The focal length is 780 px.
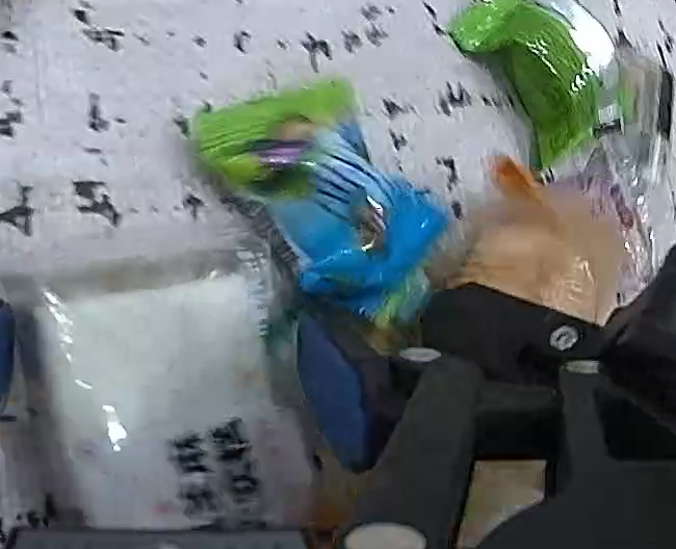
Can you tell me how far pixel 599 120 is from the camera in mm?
227

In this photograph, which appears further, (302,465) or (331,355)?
(302,465)

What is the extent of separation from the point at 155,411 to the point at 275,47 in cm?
10.2

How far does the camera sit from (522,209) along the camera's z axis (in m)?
0.18

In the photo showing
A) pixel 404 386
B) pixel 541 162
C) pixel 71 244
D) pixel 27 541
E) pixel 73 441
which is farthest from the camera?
pixel 541 162

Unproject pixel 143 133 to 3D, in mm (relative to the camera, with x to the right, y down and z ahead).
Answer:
(-45, -33, 175)

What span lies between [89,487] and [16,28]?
10.6 cm

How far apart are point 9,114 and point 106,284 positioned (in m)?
0.05

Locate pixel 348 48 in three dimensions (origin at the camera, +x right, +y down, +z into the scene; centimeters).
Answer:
(0.4, -6.2, 20.8)

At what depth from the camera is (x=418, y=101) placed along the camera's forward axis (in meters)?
0.21

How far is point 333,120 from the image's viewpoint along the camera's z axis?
181 millimetres

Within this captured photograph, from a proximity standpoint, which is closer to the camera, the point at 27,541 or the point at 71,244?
the point at 27,541

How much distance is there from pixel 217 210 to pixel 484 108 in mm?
90

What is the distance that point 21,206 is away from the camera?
15.8 centimetres

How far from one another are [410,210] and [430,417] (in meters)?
0.10

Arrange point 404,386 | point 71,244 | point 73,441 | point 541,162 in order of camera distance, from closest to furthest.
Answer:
point 404,386
point 73,441
point 71,244
point 541,162

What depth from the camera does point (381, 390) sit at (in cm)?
10.8

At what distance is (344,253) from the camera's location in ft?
0.56

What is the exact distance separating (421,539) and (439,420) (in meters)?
0.02

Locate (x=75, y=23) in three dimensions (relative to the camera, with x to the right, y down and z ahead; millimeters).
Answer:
(-62, -60, 171)

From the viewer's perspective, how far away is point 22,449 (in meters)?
0.15

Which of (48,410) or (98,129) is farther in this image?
(98,129)

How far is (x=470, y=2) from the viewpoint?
0.23 metres
